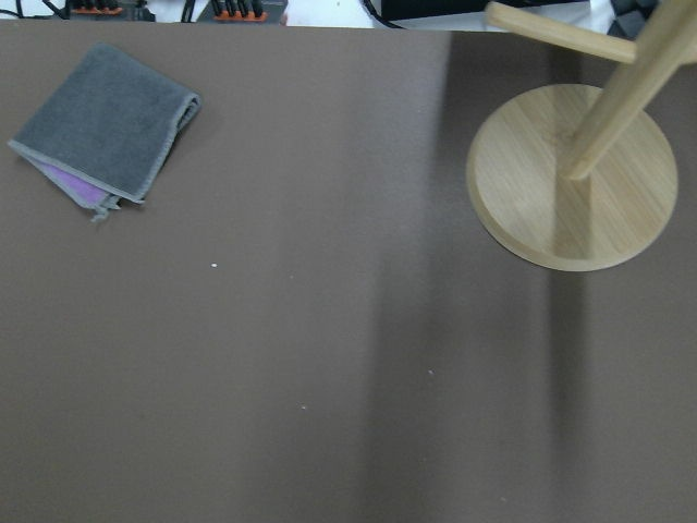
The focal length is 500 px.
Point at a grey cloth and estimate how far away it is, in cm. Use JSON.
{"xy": [102, 133], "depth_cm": 41.9}
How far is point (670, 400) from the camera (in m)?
0.332
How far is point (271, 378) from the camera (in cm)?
36.1
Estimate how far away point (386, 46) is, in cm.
42.8
